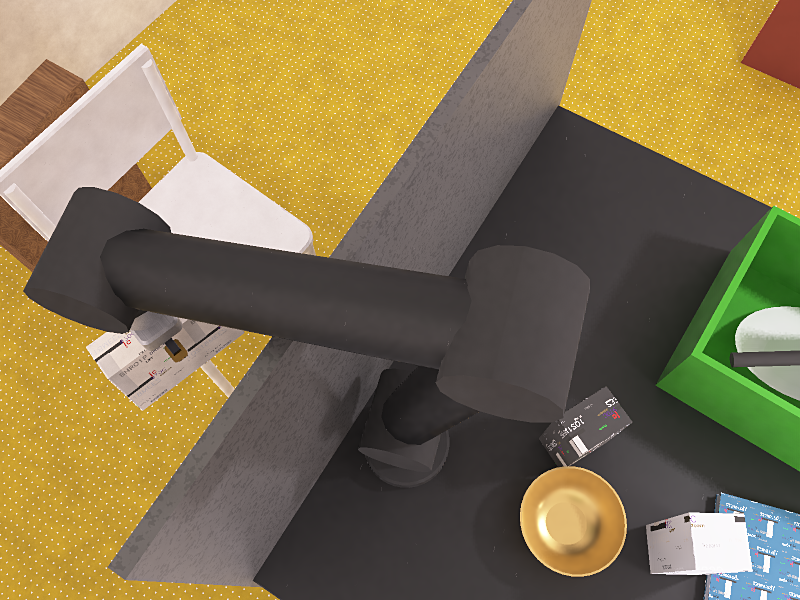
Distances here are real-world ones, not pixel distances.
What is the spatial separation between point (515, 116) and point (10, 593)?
5.864 ft

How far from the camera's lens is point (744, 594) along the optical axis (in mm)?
1098

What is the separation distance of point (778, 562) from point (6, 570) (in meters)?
1.852

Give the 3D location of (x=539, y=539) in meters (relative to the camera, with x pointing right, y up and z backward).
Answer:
(0.216, -0.371, -1.138)

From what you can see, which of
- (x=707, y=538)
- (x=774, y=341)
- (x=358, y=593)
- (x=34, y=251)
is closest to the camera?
(x=707, y=538)

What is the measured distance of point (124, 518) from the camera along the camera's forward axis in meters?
2.000

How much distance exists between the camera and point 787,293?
1295mm

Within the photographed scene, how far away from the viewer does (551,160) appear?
1406 millimetres

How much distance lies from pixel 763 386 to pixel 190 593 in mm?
1488

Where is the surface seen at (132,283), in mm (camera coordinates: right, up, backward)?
(-255, 16, -701)

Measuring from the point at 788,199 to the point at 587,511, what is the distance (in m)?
1.646

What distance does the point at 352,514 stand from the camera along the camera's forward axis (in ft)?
3.829

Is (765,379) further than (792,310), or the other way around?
(792,310)

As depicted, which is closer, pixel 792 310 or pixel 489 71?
pixel 489 71

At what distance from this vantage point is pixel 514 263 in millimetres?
588

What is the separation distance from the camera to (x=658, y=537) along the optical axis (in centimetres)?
109.5

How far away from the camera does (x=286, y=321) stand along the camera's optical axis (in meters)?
0.651
